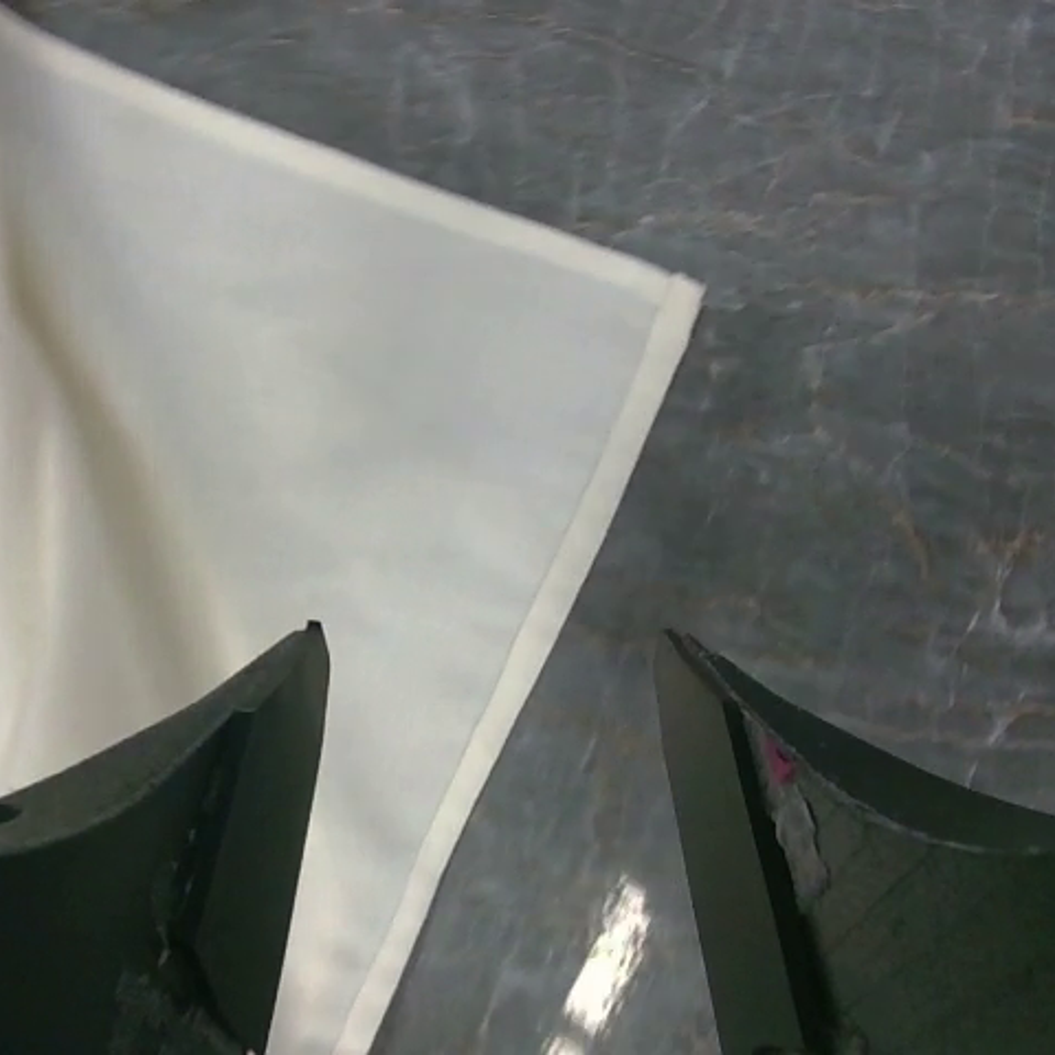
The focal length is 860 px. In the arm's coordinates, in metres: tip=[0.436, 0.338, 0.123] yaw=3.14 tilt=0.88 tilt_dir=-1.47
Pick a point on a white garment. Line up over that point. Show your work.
White garment: at (185, 383)
Spot straight below the gripper: (539, 602)
Error right in the picture: about -0.108 m
Error up in the picture: about 0.068 m
Picture right, in the arm's axes = (cos(yaw), sin(yaw)) = (cos(3.14), sin(3.14)) = (-1.000, 0.002)
Picture up, in the arm's axes = (-sin(yaw), cos(yaw)) = (-0.002, -1.000)
Move = error right * picture right + error up * picture up = -0.108 * (-1.000, 0.002) + 0.068 * (-0.002, -1.000) = (0.108, -0.068) m
Target = tip + move = (0.436, 0.338) + (0.108, -0.068) = (0.544, 0.270) m
Distance to move = sqrt(0.108^2 + (-0.068)^2) = 0.128 m
Lined up already (within 0.02 m)? 0.128 >= 0.02, so no
